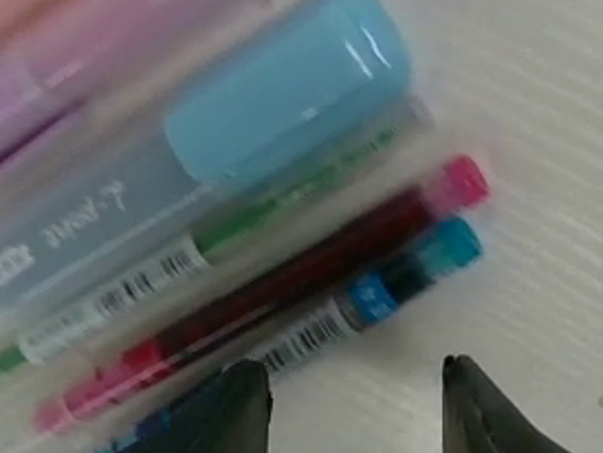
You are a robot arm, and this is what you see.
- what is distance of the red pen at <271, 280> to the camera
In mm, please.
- Its depth is about 175 mm.
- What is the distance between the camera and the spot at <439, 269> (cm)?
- The spot at <439, 269> sits about 16.4 cm away.
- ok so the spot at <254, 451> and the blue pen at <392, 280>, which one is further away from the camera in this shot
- The blue pen at <392, 280> is further.
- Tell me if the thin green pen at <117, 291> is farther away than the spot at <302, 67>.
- yes
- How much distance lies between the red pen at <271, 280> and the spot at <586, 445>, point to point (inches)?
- Just about 2.8 in.
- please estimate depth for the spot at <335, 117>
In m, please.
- That's 0.156 m.
